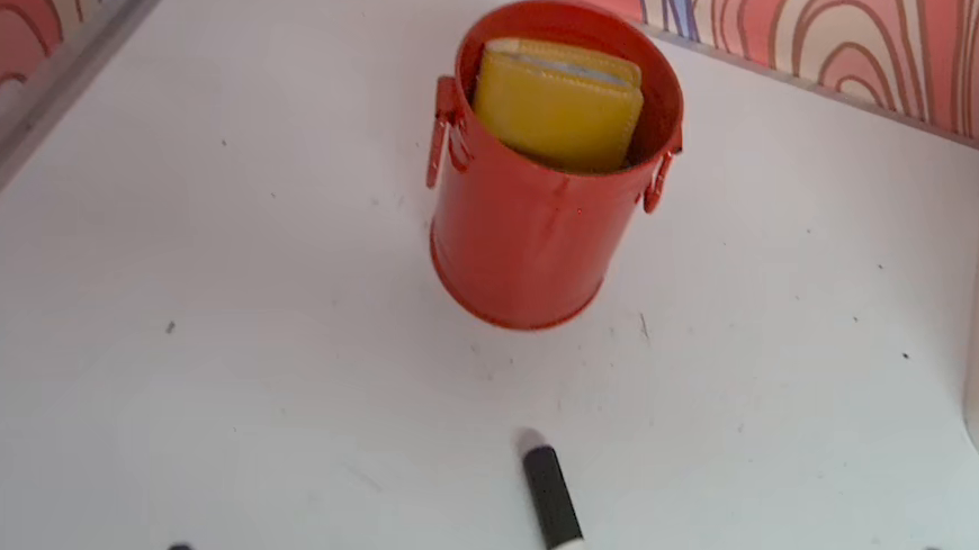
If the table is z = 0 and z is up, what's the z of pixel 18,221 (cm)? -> It's 0.0 centimeters up.
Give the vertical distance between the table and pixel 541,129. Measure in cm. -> Its height is 8.1 centimeters.
